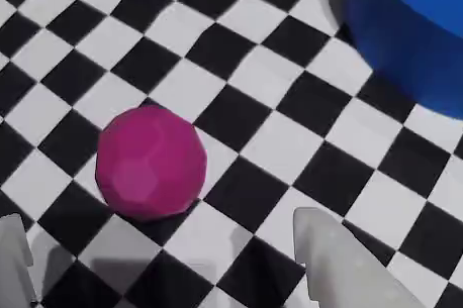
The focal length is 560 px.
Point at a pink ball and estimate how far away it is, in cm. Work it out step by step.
Location: (152, 158)
Edge pixels: (151, 106), (151, 219)
Size in pixels = 219 - 106 = 113 px
Real size ≈ 3.3 cm
Depth = focal length · real size / size in pixels = 560 · 3.3 / 113 = 16.4 cm
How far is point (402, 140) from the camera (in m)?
0.183
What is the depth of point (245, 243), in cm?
16.8
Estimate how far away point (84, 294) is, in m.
0.161
